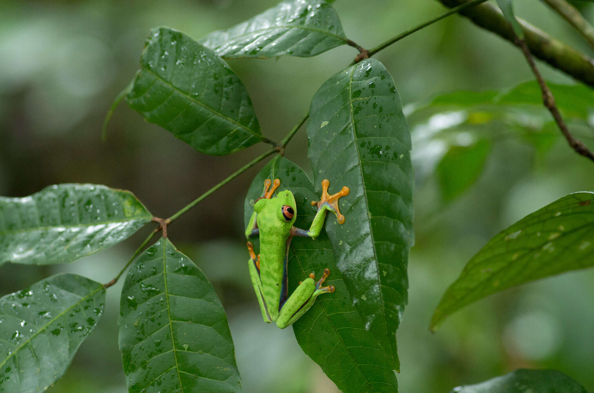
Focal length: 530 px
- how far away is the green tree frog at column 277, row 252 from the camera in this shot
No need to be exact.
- Somewhere near 0.23 metres.
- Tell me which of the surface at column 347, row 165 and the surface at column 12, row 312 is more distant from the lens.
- Farther: the surface at column 12, row 312
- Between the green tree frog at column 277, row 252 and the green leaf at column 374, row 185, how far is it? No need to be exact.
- Just about 0.07 metres.
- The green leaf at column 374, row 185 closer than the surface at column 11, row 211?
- yes
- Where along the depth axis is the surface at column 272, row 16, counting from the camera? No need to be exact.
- Around 0.24 metres.
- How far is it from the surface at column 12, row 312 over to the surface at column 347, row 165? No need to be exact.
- approx 0.16 metres
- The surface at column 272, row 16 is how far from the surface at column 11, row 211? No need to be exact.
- Straight line: 0.16 metres.
